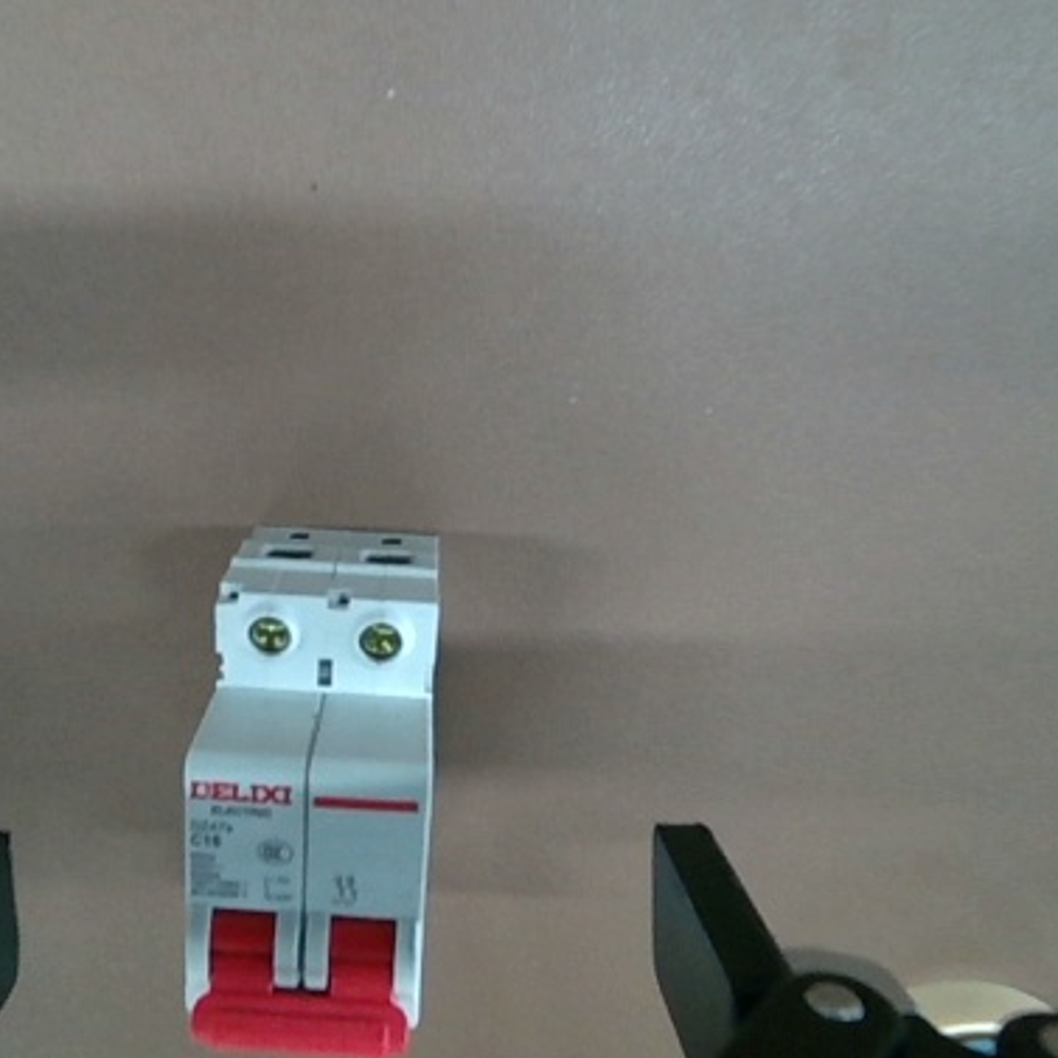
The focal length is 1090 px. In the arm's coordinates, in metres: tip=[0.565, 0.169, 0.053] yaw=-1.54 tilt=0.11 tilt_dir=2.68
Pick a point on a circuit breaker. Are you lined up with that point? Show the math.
Circuit breaker: at (315, 829)
Where the gripper would land: (333, 848)
Gap right in the picture ≈ -0.002 m
Gap up in the picture ≈ 0.005 m
Picture right, in the arm's axes = (cos(yaw), sin(yaw)) = (cos(-1.54), sin(-1.54)) = (0.031, -1.000)
Picture up, in the arm's axes = (-sin(yaw), cos(yaw)) = (1.000, 0.031)
Move = gap right × picture right + gap up × picture up = -0.002 × (0.031, -1.000) + 0.005 × (1.000, 0.031) = (0.005, 0.002) m
Target = tip + move = (0.565, 0.169) + (0.005, 0.002) = (0.570, 0.171) m
Length of the move = √(0.005² + 0.002²) = 0.005 m
Lined up (within 0.02 m)? 0.005 < 0.02, so yes
